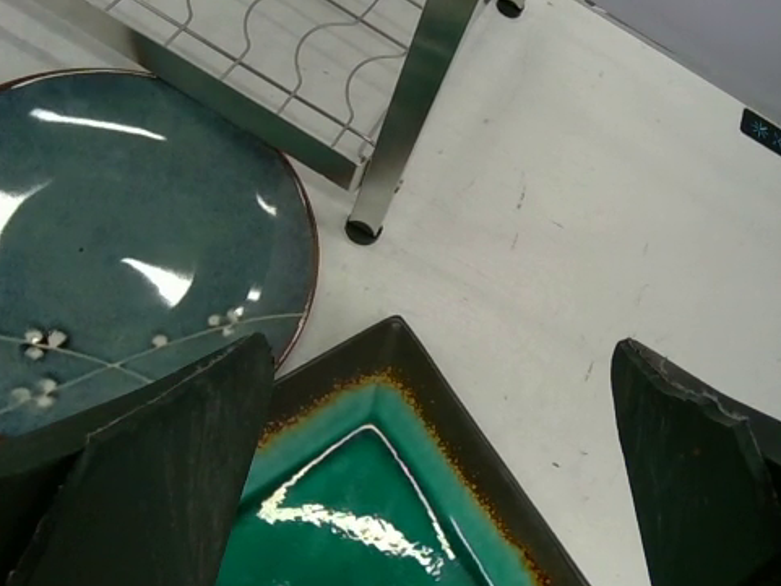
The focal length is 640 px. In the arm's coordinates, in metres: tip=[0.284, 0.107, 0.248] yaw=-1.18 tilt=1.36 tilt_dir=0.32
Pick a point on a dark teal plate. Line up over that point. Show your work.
Dark teal plate: at (388, 541)
Spot straight below the gripper: (325, 489)
Offset right in the image ≈ 0.036 m
Offset up in the image ≈ -0.025 m
Image right, in the arm's axes = (cos(yaw), sin(yaw)) = (cos(-1.18), sin(-1.18)) = (0.381, -0.925)
Image up, in the arm's axes = (-sin(yaw), cos(yaw)) = (0.925, 0.381)
Move = offset right × image right + offset up × image up = 0.036 × (0.381, -0.925) + (-0.025) × (0.925, 0.381) = (-0.009, -0.043) m
Target = tip + move = (0.284, 0.107) + (-0.009, -0.043) = (0.275, 0.064) m
Distance to move = √((-0.009)² + (-0.043)²) = 0.044 m
Lined up before the move (within 0.02 m)? 0.044 ≥ 0.02, so no
